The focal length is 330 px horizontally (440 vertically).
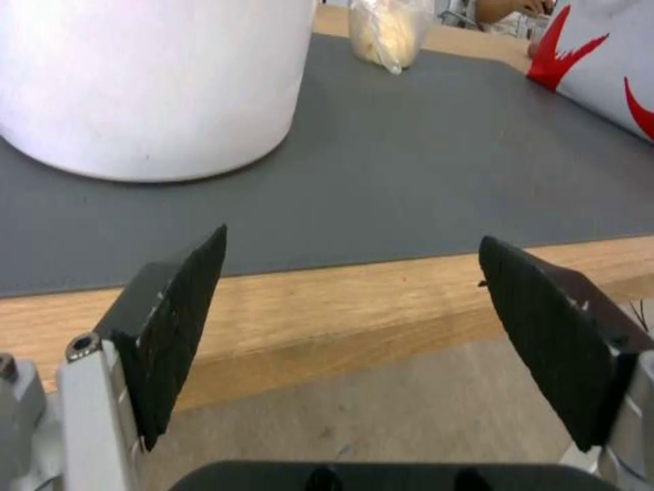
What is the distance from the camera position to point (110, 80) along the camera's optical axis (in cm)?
14.7

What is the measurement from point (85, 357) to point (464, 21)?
234.7 centimetres

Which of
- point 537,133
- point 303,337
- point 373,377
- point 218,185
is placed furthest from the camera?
point 373,377

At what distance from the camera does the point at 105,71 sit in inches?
5.70

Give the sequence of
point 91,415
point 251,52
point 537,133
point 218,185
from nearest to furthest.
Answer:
point 91,415 < point 251,52 < point 218,185 < point 537,133

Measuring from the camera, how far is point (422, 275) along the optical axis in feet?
0.570

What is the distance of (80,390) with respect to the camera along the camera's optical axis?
0.065 m

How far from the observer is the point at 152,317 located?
8.1 centimetres

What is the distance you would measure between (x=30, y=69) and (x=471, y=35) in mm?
851

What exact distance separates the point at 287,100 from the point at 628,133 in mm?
492

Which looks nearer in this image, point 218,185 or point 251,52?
point 251,52

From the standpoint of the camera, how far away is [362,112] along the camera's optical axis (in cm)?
30.9

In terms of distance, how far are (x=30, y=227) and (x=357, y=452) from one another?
87.4 centimetres

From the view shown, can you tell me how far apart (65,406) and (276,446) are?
88.2 cm

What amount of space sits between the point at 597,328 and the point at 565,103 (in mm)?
534

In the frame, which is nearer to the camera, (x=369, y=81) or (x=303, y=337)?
(x=303, y=337)

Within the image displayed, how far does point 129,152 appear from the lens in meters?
0.168

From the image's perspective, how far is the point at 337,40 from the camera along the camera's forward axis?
482 millimetres

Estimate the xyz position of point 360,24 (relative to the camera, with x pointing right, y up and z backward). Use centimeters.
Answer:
(4.2, 19.9, -39.7)

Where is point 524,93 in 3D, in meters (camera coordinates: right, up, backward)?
(0.293, 0.168, -0.483)

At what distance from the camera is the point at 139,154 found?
0.170 meters

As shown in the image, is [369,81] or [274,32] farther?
[369,81]

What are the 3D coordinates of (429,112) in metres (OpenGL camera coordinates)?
(0.108, 0.104, -0.344)
